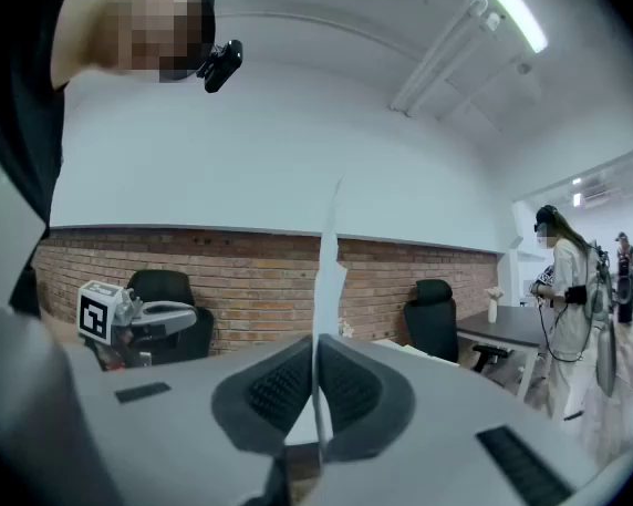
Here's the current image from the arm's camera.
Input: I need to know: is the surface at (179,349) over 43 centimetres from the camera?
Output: yes
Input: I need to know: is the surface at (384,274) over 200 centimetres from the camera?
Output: no
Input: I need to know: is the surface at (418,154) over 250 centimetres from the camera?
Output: no
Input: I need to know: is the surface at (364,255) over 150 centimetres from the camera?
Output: no
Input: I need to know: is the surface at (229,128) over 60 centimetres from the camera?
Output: yes
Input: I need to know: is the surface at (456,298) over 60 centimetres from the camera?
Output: yes
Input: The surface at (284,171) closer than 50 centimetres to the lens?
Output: no
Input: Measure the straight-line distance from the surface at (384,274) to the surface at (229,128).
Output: 144.8 centimetres
